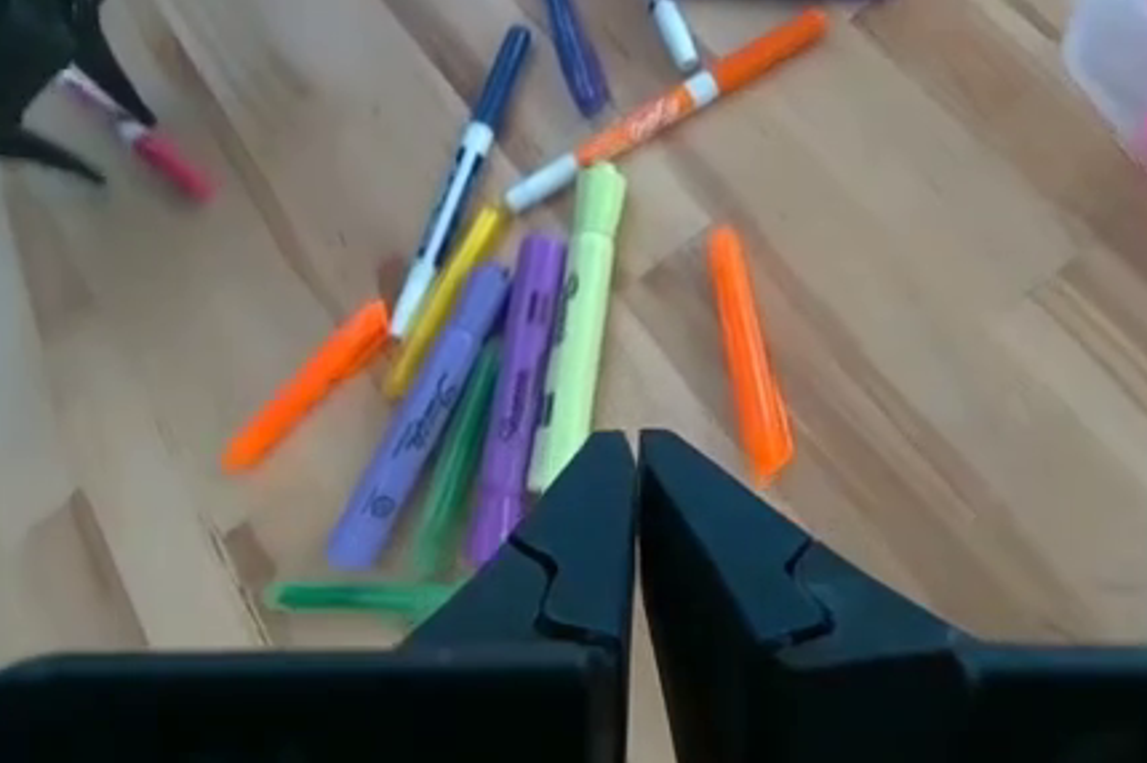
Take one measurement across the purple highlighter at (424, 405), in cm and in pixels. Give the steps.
Real size ≈ 11.9 cm
Opposite edges: (344, 568), (495, 265)
Size in pixels = √((495 - 344)² + (568 - 265)²) = 339 px
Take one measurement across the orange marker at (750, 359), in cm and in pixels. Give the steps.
Real size ≈ 8.7 cm
Opposite edges: (724, 229), (774, 477)
Size in pixels = √((774 - 724)² + (477 - 229)²) = 253 px
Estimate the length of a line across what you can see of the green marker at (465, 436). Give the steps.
Real size ≈ 8.5 cm
Opposite edges: (427, 576), (491, 342)
Size in pixels = √((491 - 427)² + (576 - 342)²) = 243 px
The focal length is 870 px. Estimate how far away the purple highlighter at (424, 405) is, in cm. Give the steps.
Distance = focal length · real size / size in pixels = 870 · 11.9 / 339 = 30.5 cm
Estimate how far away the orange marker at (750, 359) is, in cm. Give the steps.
Distance = focal length · real size / size in pixels = 870 · 8.7 / 253 = 29.9 cm
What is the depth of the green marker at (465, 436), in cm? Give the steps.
Distance = focal length · real size / size in pixels = 870 · 8.5 / 243 = 30.4 cm
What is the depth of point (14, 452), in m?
0.368
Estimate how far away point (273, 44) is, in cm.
39.7
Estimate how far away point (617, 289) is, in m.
0.317
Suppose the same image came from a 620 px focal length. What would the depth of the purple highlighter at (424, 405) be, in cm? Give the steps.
Distance = focal length · real size / size in pixels = 620 · 11.9 / 339 = 21.8 cm
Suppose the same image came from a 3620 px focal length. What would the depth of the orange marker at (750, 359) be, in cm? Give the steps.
Distance = focal length · real size / size in pixels = 3620 · 8.7 / 253 = 124.5 cm
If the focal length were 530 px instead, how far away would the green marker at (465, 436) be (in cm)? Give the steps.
Distance = focal length · real size / size in pixels = 530 · 8.5 / 243 = 18.5 cm
